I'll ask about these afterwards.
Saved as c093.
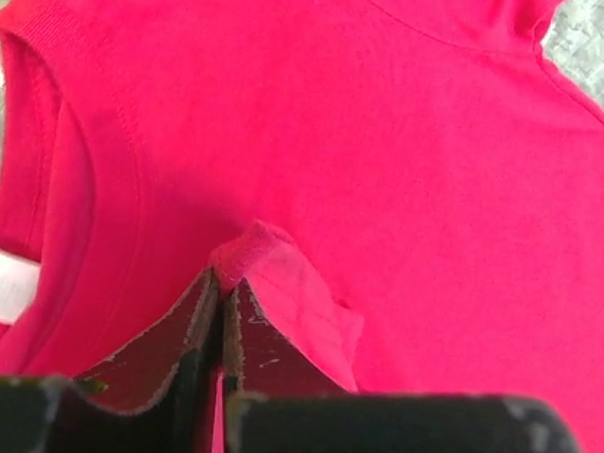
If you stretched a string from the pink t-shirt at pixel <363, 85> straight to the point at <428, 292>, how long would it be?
roughly 11.9 centimeters
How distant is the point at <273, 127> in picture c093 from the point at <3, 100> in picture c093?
11.3 centimeters or so.
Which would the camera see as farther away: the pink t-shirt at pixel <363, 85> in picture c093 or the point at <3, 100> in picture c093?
the pink t-shirt at pixel <363, 85> in picture c093
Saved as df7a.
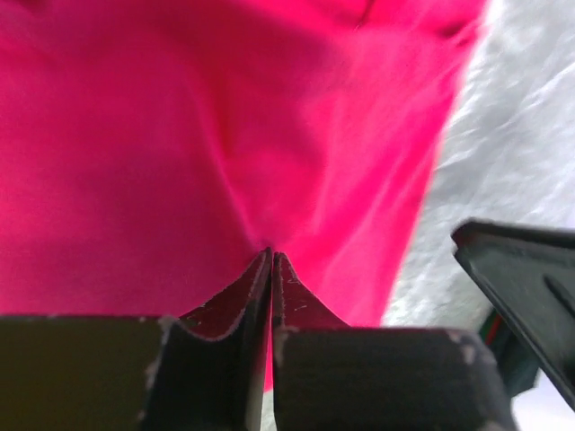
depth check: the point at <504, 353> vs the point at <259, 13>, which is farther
The point at <504, 353> is further.
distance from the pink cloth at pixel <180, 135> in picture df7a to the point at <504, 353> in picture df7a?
54.6 centimeters or so.
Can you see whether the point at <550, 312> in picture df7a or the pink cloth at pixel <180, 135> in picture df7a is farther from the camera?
The point at <550, 312> in picture df7a.
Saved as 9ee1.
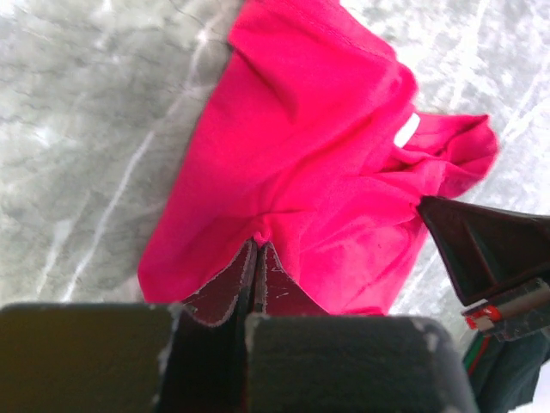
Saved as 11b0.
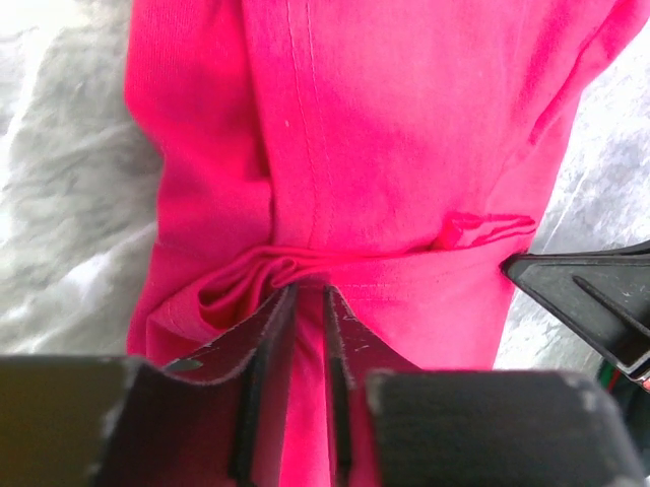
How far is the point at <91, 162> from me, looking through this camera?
Somewhere near 10.7 centimeters.
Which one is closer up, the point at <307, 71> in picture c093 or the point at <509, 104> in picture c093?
The point at <307, 71> in picture c093 is nearer the lens.
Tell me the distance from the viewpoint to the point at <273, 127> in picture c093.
Looks like 25.5 centimeters.
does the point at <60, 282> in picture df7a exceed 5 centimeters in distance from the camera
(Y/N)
Y
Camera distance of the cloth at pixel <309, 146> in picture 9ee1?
Around 14.6 centimeters.
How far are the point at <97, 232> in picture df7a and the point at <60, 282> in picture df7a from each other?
Close to 2.1 centimeters.
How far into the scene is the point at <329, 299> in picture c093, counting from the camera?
Approximately 27.5 centimeters.
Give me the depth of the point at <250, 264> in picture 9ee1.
About 11.2 centimeters.
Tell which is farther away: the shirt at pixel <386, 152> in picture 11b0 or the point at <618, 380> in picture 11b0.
It's the point at <618, 380> in picture 11b0.
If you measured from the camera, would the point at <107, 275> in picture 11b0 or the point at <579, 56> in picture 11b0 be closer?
The nearer one is the point at <107, 275> in picture 11b0.
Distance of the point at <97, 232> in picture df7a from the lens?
Its depth is about 11.9 centimeters.
